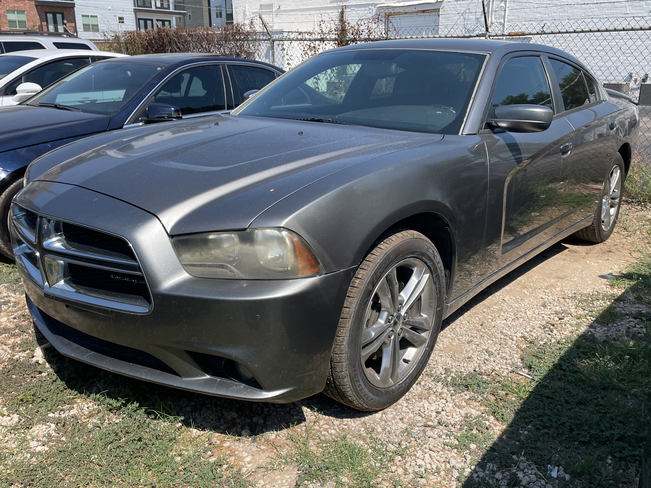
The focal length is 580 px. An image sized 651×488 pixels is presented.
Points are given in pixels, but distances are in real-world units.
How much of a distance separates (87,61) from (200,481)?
667 centimetres

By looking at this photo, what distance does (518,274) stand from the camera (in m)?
4.46

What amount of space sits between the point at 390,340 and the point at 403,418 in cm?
38

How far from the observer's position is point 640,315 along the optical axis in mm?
3716

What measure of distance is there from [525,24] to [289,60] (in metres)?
9.29

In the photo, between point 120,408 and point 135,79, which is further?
point 135,79

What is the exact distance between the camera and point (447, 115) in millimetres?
3149

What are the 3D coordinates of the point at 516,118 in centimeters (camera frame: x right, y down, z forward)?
(102, -68, 306)

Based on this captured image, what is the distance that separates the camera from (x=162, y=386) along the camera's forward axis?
2833 mm

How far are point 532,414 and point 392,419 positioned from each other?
0.66 metres

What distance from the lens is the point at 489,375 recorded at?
9.88ft

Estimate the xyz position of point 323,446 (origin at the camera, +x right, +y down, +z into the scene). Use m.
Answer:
(-0.01, 0.86, 2.46)

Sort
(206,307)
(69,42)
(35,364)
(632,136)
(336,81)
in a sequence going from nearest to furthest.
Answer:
1. (206,307)
2. (35,364)
3. (336,81)
4. (632,136)
5. (69,42)

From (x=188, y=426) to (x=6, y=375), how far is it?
1.08 metres

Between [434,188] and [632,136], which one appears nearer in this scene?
[434,188]

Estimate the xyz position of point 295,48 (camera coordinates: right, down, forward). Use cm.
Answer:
(-111, -723, 2137)

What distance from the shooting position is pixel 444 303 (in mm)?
2927

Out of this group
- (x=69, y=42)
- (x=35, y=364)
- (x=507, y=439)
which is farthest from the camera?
(x=69, y=42)

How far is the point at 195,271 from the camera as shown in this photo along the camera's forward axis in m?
2.14

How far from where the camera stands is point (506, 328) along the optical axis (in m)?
3.55

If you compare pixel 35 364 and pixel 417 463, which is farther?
pixel 35 364

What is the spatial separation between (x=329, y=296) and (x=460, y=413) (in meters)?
1.00

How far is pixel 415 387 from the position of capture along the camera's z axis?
2.91 meters
